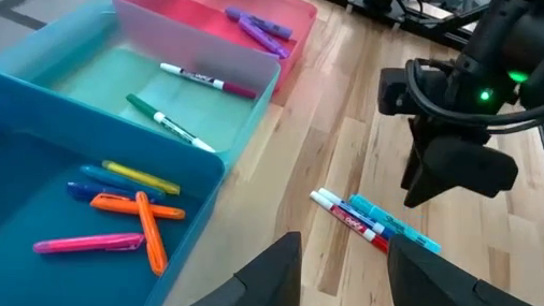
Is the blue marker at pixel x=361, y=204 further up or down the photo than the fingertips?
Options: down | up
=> up
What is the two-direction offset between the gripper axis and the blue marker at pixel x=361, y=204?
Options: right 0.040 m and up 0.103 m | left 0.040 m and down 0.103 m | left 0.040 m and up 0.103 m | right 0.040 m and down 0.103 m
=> right 0.040 m and down 0.103 m
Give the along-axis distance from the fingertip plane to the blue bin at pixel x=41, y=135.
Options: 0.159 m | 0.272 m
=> 0.272 m
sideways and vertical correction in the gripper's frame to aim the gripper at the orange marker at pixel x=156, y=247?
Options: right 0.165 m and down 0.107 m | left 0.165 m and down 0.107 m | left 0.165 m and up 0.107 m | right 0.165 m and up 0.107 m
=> left 0.165 m and down 0.107 m
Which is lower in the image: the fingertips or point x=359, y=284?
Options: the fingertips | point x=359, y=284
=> point x=359, y=284
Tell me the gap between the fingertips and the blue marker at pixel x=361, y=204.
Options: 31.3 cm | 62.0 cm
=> 31.3 cm
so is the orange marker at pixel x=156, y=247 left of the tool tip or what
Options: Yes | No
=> Yes
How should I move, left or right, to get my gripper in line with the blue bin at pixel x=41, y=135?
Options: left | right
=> left
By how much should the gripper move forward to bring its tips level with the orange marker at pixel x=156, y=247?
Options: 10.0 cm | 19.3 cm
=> 19.3 cm
